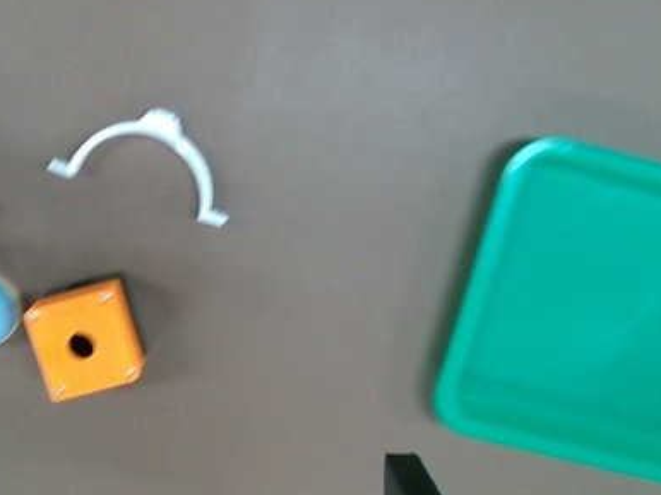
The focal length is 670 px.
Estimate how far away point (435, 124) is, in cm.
55.6
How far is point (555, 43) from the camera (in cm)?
54.5
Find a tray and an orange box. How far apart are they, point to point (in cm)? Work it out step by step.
Tray: at (615, 334), depth ≈ 58.3 cm
Orange box: at (83, 331), depth ≈ 52.1 cm
Difference in the image plane ≈ 45.7 cm
Depth difference = 58.3 - 52.1 = 6.2 cm
Distance = √(difference in the image plane² + depth difference²) = √(45.7² + 6.2²) = 46.1 cm
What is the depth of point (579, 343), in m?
0.585
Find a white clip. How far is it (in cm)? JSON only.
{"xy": [158, 125], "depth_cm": 54.5}
